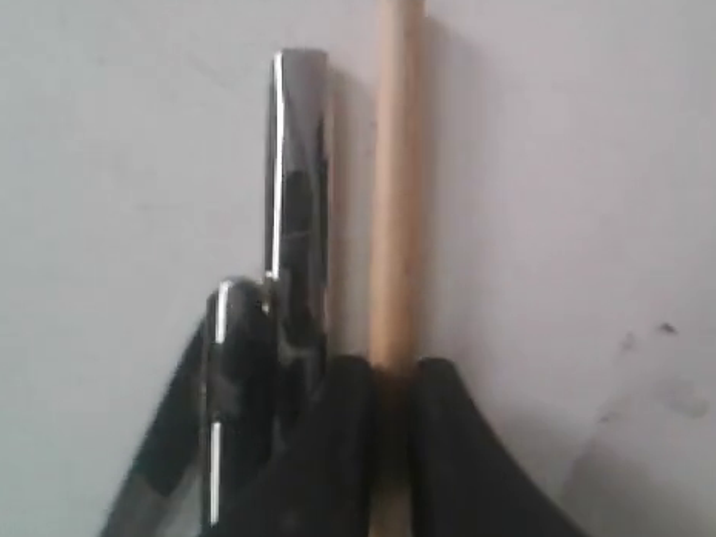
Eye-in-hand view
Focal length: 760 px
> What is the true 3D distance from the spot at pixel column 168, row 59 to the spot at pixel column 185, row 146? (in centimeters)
1.5 centimeters
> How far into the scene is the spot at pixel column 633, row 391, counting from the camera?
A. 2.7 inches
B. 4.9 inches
B
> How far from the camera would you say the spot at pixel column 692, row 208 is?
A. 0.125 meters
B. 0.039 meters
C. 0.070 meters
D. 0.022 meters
A
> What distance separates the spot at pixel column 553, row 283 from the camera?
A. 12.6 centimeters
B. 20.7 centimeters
A
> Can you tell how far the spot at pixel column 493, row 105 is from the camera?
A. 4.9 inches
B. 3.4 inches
A
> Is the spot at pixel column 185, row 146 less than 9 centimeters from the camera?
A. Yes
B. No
B
